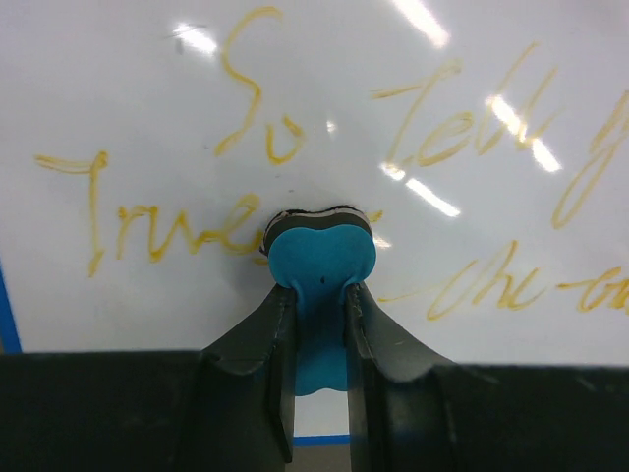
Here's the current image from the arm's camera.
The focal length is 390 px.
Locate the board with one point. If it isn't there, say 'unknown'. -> (324, 98)
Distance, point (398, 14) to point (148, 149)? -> Approximately 8.5 cm
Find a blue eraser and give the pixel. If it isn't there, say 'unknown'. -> (319, 260)
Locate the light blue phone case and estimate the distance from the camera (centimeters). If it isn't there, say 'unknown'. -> unknown
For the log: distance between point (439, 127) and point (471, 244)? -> Approximately 4.9 cm
